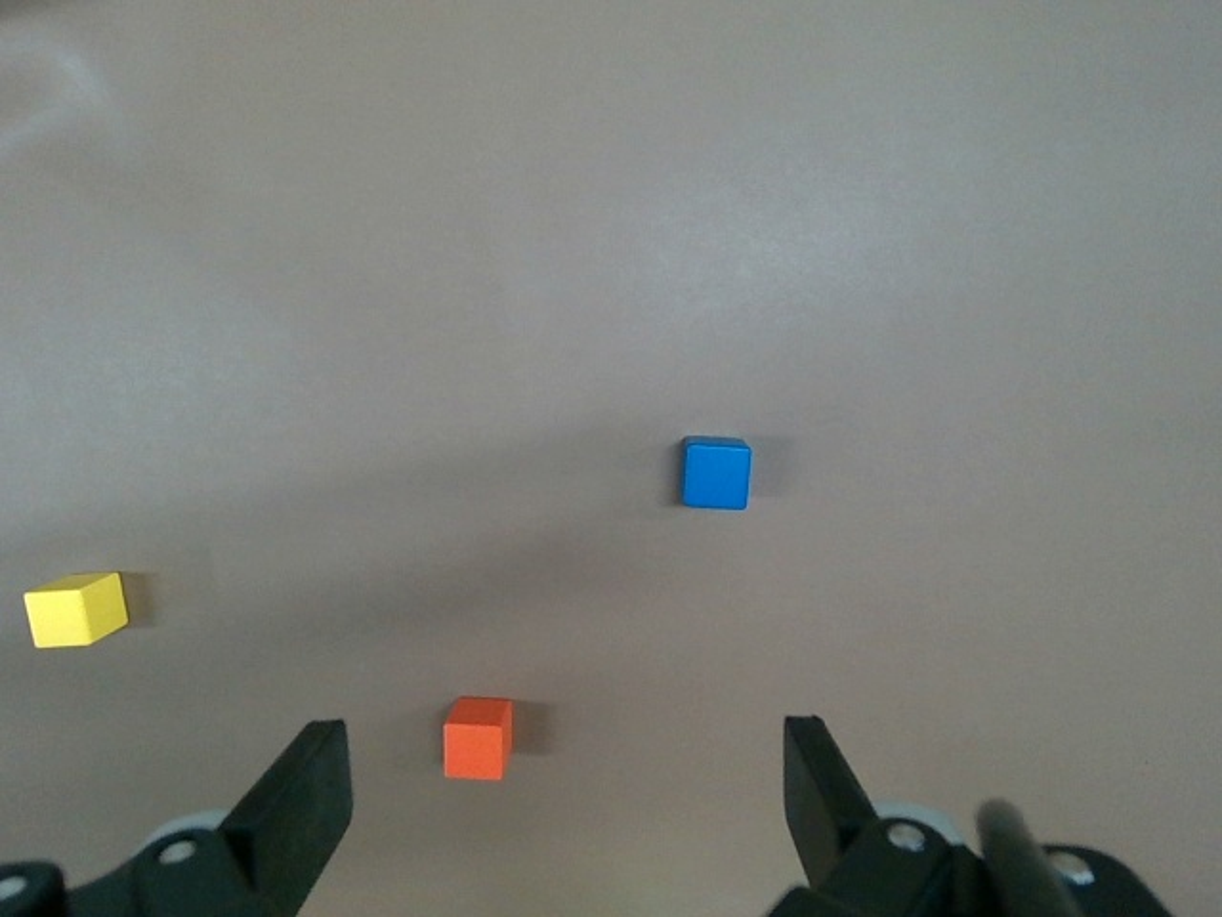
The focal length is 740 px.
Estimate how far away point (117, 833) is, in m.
0.710
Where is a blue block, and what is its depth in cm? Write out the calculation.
Position in the image: (715, 463)
Opposite edges: (715, 507), (718, 438)
Size in pixels = √((718 − 715)² + (507 − 438)²) = 69 px
Real size ≈ 5.3 cm
Depth = focal length × real size ÷ size in pixels = 740 × 5.3 ÷ 69 = 56.8 cm
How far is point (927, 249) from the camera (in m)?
0.572
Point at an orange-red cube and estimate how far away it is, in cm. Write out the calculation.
Position in the image: (482, 721)
Opposite edges: (477, 698), (477, 778)
Size in pixels = 778 − 698 = 80 px
Real size ≈ 6.6 cm
Depth = focal length × real size ÷ size in pixels = 740 × 6.6 ÷ 80 = 61.0 cm
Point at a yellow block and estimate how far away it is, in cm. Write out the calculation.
Position in the image: (79, 610)
Opposite edges: (70, 578), (83, 645)
Size in pixels = √((83 − 70)² + (645 − 578)²) = 68 px
Real size ≈ 5.9 cm
Depth = focal length × real size ÷ size in pixels = 740 × 5.9 ÷ 68 = 64.2 cm
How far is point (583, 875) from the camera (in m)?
0.690
